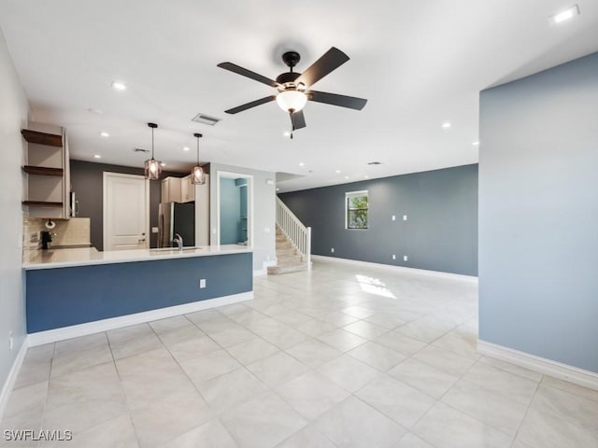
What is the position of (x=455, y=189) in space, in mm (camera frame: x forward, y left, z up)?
(6539, -3820, 832)

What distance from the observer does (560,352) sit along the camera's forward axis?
234 centimetres

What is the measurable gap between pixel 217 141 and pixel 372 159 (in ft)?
10.5

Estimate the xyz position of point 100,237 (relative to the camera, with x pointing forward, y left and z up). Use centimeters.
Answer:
(591, 438, -30)

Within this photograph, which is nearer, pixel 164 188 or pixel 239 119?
pixel 239 119

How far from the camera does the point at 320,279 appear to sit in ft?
21.1

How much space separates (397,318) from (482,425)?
6.56 feet

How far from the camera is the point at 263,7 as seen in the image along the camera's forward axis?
1731mm

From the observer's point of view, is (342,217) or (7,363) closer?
(7,363)

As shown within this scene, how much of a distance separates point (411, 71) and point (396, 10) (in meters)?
0.79

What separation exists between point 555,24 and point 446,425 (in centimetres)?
281

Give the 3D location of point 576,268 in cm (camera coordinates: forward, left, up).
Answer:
(227, -235, -38)

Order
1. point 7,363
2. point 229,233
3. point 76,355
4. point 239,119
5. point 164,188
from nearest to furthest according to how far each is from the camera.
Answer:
point 7,363 < point 76,355 < point 239,119 < point 164,188 < point 229,233

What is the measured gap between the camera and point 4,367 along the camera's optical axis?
1975mm

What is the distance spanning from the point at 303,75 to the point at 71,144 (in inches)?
188

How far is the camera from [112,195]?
19.9ft

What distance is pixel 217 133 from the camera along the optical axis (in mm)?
4137

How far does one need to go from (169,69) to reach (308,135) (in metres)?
2.26

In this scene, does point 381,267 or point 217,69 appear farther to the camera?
point 381,267

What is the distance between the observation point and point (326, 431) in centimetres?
170

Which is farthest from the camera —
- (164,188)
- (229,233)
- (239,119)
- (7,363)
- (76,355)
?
(229,233)

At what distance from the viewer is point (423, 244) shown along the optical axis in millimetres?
7105

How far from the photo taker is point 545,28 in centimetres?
188
